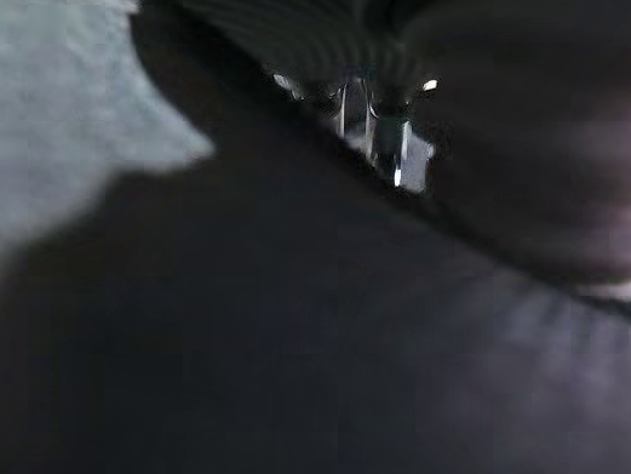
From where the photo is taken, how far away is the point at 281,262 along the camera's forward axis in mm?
57

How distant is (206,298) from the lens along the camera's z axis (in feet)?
0.14

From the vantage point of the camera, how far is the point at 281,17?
0.07m

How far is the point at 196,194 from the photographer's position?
0.163ft

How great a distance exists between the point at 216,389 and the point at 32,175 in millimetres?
31

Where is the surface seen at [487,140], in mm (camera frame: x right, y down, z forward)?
(25, -14, 54)

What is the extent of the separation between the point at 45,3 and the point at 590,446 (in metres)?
0.08

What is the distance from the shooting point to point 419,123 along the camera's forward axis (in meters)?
0.06

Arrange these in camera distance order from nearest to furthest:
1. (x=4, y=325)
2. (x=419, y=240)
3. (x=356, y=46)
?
(x=4, y=325)
(x=419, y=240)
(x=356, y=46)

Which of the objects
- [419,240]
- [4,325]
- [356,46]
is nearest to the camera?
[4,325]

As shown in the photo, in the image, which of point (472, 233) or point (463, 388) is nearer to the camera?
point (463, 388)

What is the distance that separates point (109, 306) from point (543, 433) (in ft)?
0.13

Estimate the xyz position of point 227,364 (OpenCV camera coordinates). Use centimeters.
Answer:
(-1.2, 1.7, 4.9)

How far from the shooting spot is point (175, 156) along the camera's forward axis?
0.05 m

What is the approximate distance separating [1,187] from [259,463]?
40 millimetres

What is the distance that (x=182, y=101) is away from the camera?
61 millimetres

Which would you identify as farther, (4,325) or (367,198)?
(367,198)

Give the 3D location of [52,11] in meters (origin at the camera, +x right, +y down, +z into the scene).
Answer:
(-0.033, -0.028, 0.054)

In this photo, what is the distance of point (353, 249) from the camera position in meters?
0.06

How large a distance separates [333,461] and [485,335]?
0.02 meters

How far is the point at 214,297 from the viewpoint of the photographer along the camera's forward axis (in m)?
0.04

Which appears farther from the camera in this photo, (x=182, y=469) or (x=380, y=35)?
(x=380, y=35)

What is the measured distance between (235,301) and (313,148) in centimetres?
3.1
